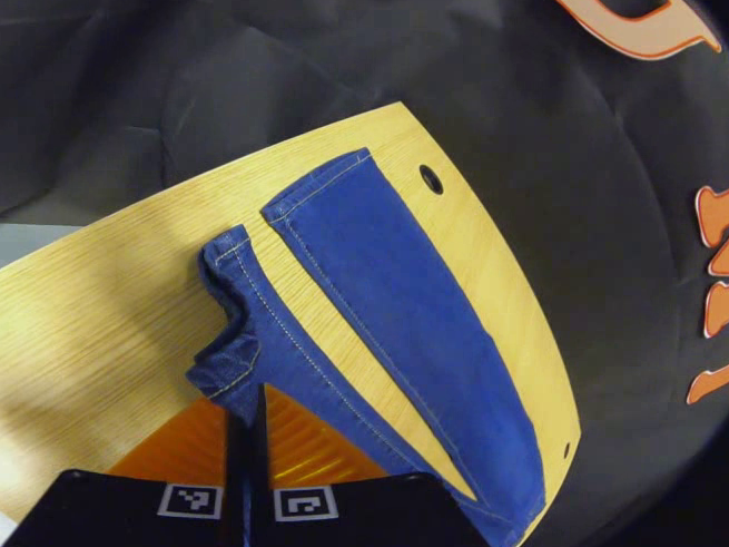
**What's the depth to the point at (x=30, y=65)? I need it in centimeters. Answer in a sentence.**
The range from the camera to the point at (x=30, y=65) is 23.8 centimeters.

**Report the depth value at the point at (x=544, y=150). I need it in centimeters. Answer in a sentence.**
Relative to the camera, the point at (x=544, y=150) sits at a depth of 57.6 centimeters.

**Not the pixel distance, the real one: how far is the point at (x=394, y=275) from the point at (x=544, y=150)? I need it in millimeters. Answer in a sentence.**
Taking depth into account, the point at (x=394, y=275) and the point at (x=544, y=150) are 456 millimeters apart.

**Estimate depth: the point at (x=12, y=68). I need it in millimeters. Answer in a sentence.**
The point at (x=12, y=68) lies at roughly 215 millimeters from the camera.

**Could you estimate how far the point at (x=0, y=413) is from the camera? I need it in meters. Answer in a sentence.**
Relative to the camera, the point at (x=0, y=413) sits at a depth of 0.089 meters.

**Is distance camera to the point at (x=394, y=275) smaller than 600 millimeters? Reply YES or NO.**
YES

